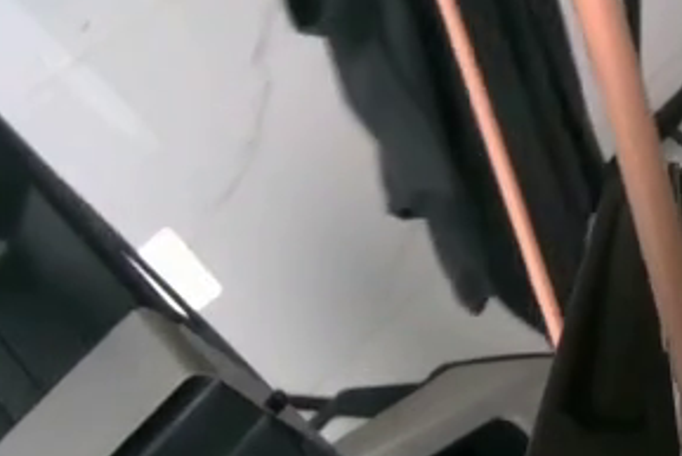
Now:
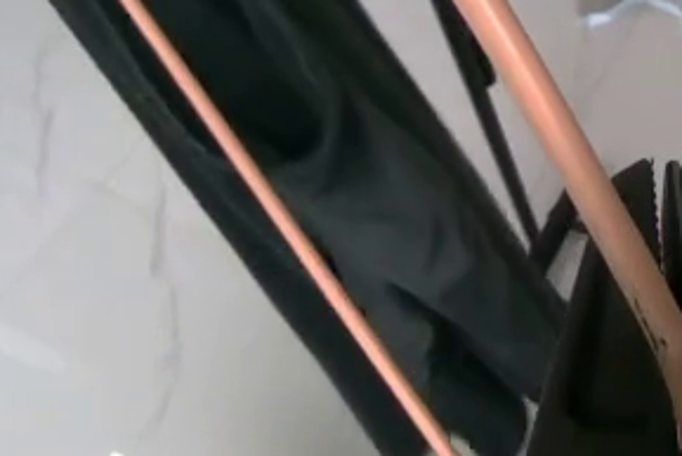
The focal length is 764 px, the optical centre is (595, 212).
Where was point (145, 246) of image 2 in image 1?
[250, 34]
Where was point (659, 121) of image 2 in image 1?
out of view
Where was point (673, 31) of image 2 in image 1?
out of view
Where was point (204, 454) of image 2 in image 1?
[257, 247]
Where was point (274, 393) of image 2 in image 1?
[337, 210]
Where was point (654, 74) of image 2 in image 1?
out of view
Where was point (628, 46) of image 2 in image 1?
out of view
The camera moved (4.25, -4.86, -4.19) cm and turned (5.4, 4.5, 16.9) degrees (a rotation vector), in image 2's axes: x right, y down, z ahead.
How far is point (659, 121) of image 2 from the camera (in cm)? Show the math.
In image 1: out of view, so can't triangulate
Depth by eye ≈ 143.4 cm
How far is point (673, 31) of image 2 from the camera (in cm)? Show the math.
In image 1: out of view, so can't triangulate
Depth by eye ≈ 152.5 cm
